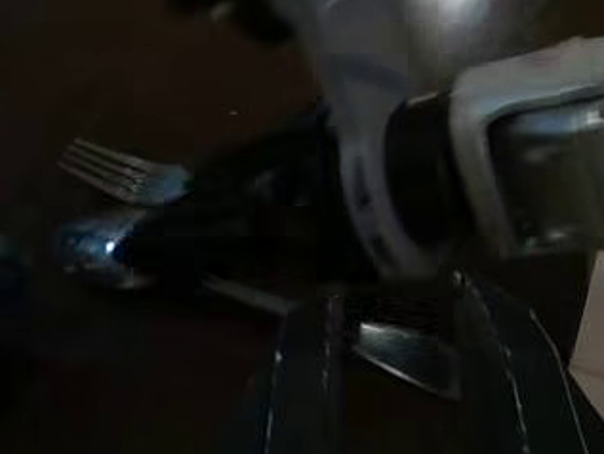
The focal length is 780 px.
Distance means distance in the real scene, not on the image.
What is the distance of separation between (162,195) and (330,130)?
129 millimetres

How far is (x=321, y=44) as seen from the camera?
21.3 cm

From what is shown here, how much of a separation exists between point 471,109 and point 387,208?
0.126 ft

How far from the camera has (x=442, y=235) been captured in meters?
0.230

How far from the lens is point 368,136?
22.5cm

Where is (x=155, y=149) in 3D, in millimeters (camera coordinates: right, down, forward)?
(-70, -37, 370)

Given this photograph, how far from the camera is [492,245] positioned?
0.226 meters

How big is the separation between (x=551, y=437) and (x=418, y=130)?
155 mm

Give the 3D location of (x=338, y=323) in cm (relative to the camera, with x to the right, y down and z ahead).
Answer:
(0.4, 1.2, 9.6)

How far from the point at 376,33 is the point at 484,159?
47mm

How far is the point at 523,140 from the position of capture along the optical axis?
209 millimetres

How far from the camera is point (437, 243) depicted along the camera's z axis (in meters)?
0.233

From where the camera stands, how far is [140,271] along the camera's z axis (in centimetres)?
30.7

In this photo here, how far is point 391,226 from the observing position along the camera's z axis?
230 mm

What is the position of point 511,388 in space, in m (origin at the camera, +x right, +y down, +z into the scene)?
(0.021, 0.016, 0.078)

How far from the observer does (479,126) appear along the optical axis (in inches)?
8.22
